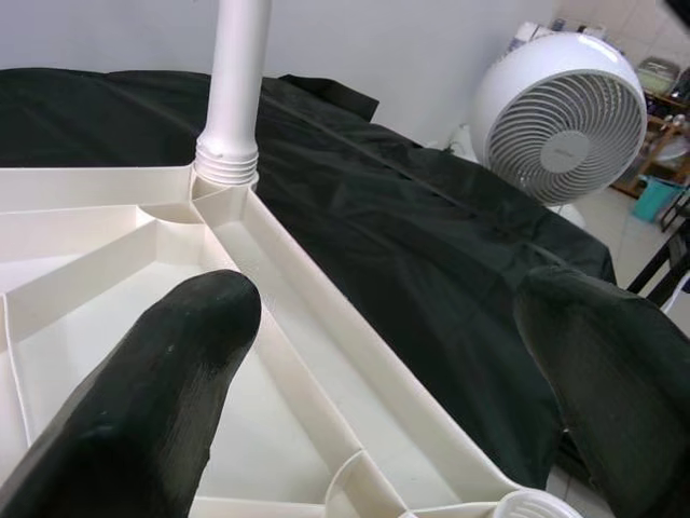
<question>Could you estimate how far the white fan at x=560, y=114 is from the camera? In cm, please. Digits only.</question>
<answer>74.0</answer>
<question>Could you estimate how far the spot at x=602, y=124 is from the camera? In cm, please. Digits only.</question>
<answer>74.6</answer>
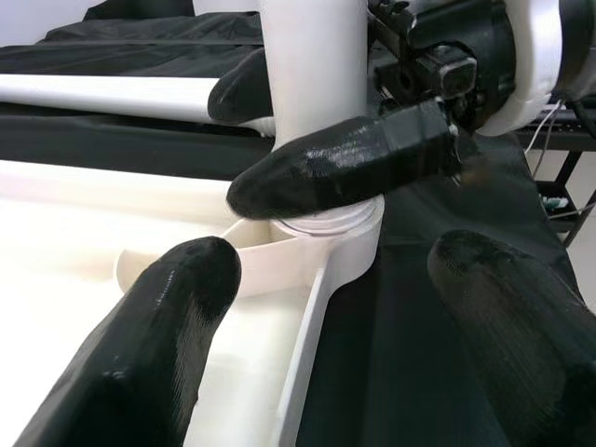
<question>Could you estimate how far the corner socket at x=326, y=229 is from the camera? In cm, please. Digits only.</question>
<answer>16.2</answer>
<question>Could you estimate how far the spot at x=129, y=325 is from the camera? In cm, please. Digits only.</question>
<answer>6.0</answer>
